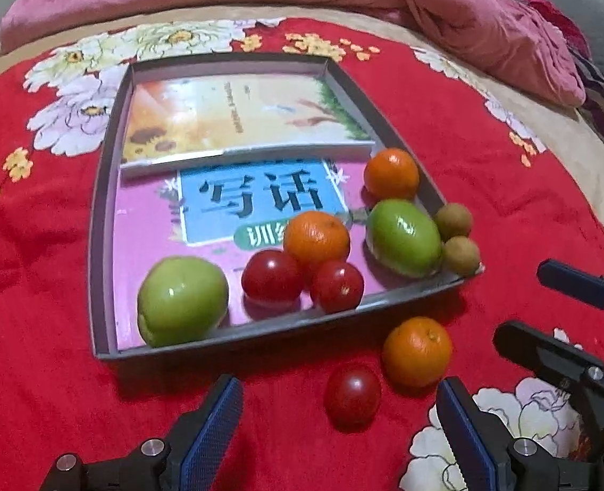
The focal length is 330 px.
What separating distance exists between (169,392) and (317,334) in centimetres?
8.7

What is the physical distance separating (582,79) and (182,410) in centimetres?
141.3

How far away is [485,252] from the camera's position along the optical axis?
0.782 ft

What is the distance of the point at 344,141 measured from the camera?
10.35 inches

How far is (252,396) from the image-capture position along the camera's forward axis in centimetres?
15.2

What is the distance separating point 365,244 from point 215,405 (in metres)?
0.153

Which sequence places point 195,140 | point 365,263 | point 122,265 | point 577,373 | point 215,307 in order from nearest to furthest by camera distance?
point 577,373 < point 215,307 < point 122,265 < point 365,263 < point 195,140

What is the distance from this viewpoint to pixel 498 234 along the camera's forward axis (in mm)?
258

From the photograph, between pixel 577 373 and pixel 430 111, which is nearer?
pixel 577 373

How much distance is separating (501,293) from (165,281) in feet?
0.751

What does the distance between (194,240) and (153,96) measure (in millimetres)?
176

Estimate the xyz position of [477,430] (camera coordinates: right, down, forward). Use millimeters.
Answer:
(48, 51, 71)

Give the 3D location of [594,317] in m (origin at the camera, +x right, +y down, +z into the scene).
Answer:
(0.291, 0.060, 0.225)

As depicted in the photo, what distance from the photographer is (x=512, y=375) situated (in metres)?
0.178

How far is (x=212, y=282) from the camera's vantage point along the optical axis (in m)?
0.148

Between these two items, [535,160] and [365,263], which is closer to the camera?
[365,263]

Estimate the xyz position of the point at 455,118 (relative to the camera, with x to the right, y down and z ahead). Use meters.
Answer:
(0.183, -0.165, 0.355)

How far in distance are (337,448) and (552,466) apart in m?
0.116

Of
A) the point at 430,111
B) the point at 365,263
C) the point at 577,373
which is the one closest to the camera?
the point at 577,373

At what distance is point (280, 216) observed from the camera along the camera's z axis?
0.219 m

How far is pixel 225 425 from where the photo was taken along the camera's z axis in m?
0.094

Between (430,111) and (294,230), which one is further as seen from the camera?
(430,111)

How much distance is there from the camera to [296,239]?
17.9 centimetres
